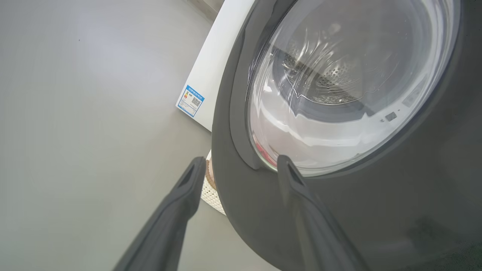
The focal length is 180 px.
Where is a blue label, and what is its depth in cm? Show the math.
Pixel: (191, 101)
Opposite edges: (181, 96), (199, 107)
Size in the image = √((199 − 181)² + (107 − 96)²) = 21 px
Actual size ≈ 7.4 cm
Depth = focal length × actual size / size in the image = 180 × 7.4 / 21 = 63.4 cm
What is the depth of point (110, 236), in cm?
42.1
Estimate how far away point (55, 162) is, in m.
0.43
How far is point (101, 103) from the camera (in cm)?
55.8
